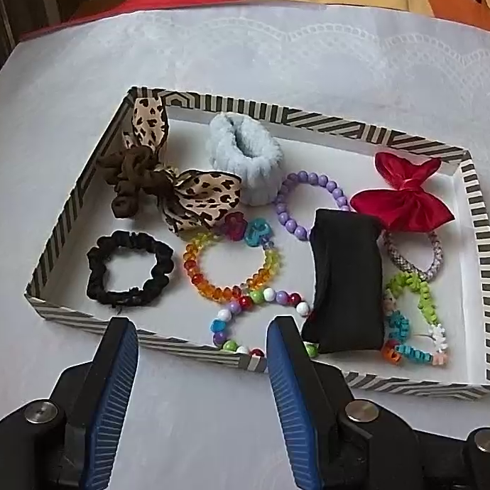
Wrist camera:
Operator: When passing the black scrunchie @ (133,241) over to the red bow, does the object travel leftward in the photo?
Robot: no
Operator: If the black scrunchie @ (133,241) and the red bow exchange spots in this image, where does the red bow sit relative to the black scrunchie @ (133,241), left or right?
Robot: left
